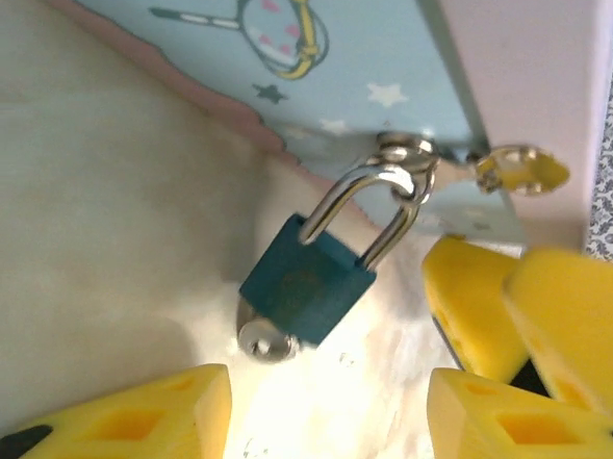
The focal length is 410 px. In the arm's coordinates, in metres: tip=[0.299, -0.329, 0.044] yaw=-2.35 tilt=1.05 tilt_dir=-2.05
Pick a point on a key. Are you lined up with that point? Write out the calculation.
Key: pixel (265, 343)
Spot straight below the gripper: (256, 362)
Gap right in the image ≈ 0.002 m
Gap up in the image ≈ 0.004 m
Image right, in the arm's axes = (cos(yaw), sin(yaw)) = (cos(-2.35), sin(-2.35)) = (-0.703, -0.711)
Image up, in the arm's axes = (-sin(yaw), cos(yaw)) = (0.711, -0.703)
Move = gap right · image right + gap up · image up = 0.002 · (-0.703, -0.711) + 0.004 · (0.711, -0.703) = (0.001, -0.004) m
New position = tip + move = (0.299, -0.329) + (0.001, -0.004) = (0.300, -0.333) m
Length of the move = √(0.001² + (-0.004)²) = 0.004 m
Lined up (within 0.02 m)? 0.004 < 0.02, so yes
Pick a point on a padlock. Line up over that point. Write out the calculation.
Padlock: pixel (307, 286)
Spot straight below the gripper: (256, 362)
Gap right in the image ≈ 0.000 m
Gap up in the image ≈ 0.023 m
Image right, in the arm's axes = (cos(yaw), sin(yaw)) = (cos(-2.35), sin(-2.35)) = (-0.703, -0.711)
Image up, in the arm's axes = (-sin(yaw), cos(yaw)) = (0.711, -0.703)
Move = gap right · image right + gap up · image up = 0.000 · (-0.703, -0.711) + 0.023 · (0.711, -0.703) = (0.016, -0.016) m
New position = tip + move = (0.299, -0.329) + (0.016, -0.016) = (0.315, -0.345) m
Length of the move = √(0.016² + (-0.016)²) = 0.023 m
Lined up to begin with (within 0.02 m)? 0.023 ≥ 0.02, so no
